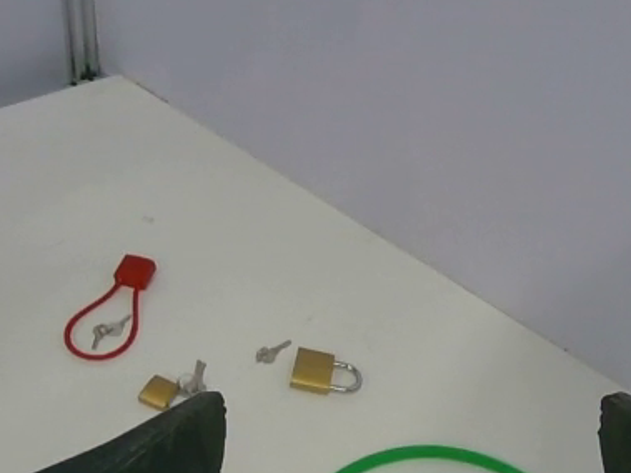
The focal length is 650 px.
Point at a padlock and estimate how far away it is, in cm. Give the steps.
Position in the image: (315, 367)
Edges: (293, 366), (361, 382)
Size in the image = √((361 - 293)² + (382 - 366)²) = 70 px
Real size ≈ 7.3 cm
Distance from the camera = focal length · real size / size in the image = 650 · 7.3 / 70 = 67.8 cm
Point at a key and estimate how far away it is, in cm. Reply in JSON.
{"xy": [267, 355], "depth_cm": 67.9}
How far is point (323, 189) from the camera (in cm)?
88.1
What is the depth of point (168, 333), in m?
0.665
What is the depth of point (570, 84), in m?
0.637
